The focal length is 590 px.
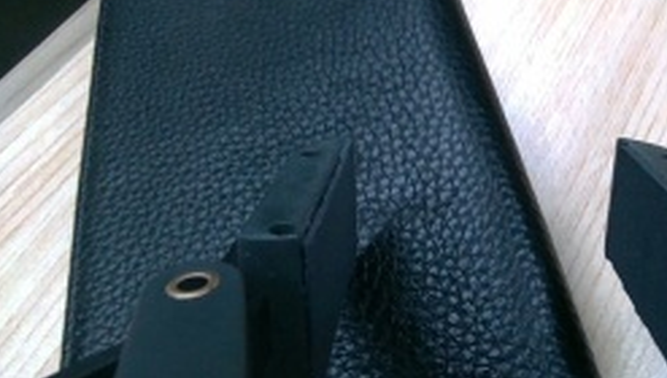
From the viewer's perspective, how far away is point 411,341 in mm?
89

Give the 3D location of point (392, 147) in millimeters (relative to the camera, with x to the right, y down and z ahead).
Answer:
(12, -9, 120)

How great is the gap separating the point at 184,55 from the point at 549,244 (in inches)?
4.07

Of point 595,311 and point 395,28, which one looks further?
point 395,28

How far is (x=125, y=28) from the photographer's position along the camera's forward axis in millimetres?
164

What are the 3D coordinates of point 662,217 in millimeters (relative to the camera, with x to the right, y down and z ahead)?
(45, 4, 75)

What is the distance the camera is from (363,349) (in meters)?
0.09

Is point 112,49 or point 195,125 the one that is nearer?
point 195,125

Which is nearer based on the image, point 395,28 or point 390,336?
point 390,336

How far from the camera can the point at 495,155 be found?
11.7 cm

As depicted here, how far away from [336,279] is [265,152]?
0.04 m

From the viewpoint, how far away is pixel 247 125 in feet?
0.45

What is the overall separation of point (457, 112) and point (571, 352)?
0.191 ft

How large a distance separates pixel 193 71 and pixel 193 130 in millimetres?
18

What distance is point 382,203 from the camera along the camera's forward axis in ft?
0.34

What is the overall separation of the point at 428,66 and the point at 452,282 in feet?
0.19

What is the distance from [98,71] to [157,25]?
0.02 m

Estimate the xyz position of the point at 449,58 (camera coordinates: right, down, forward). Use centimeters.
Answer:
(2.7, -3.0, 13.1)

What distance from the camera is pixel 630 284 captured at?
0.282 feet

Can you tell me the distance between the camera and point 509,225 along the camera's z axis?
10.1cm

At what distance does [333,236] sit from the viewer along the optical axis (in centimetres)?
8.3

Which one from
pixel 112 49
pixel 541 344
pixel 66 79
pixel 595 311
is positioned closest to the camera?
pixel 541 344

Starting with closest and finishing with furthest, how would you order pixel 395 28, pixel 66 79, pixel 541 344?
pixel 541 344 → pixel 395 28 → pixel 66 79
